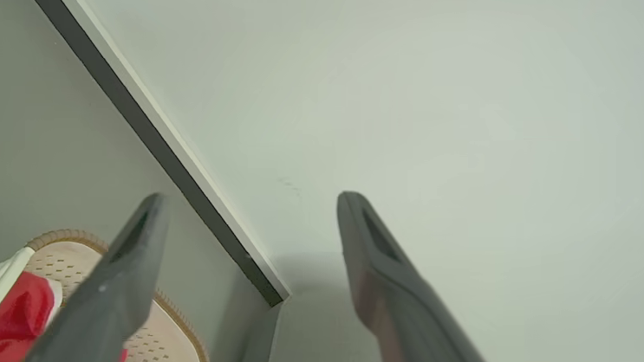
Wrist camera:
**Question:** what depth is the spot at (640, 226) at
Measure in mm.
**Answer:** 834 mm

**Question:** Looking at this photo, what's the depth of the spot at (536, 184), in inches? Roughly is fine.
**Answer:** 30 in

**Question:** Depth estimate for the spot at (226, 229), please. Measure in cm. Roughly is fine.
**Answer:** 82 cm

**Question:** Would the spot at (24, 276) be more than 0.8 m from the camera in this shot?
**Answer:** no

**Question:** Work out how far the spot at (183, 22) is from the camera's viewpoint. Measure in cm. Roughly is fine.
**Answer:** 58 cm

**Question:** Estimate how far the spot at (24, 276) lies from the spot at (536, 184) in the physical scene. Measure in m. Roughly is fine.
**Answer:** 0.77 m

